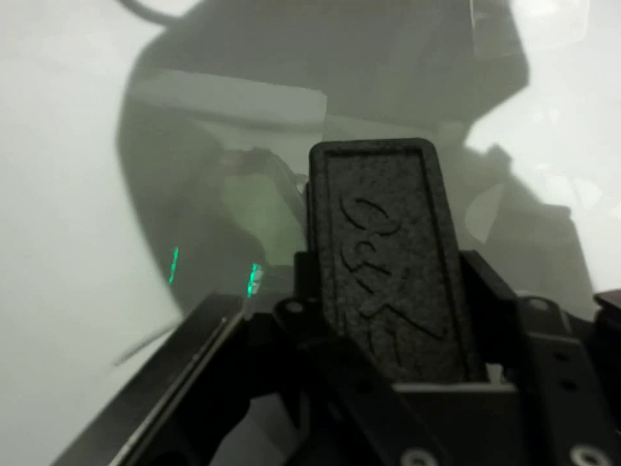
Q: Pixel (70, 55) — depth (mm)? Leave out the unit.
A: 264
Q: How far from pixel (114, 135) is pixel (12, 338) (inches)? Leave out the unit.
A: 4.2
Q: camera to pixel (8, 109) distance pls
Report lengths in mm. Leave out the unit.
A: 247
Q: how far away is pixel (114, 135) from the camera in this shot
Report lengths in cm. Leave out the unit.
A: 24.0
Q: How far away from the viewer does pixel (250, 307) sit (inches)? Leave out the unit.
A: 8.0
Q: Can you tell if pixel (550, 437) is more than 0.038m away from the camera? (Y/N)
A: Y
